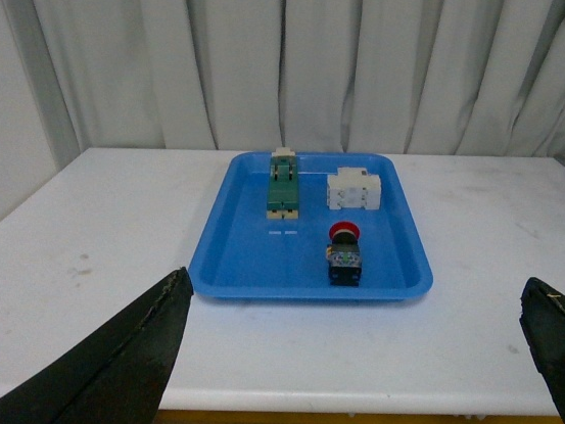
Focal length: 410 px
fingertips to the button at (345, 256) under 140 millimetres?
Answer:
no
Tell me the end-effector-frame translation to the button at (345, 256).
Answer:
28 millimetres right, 224 millimetres down, 278 millimetres forward
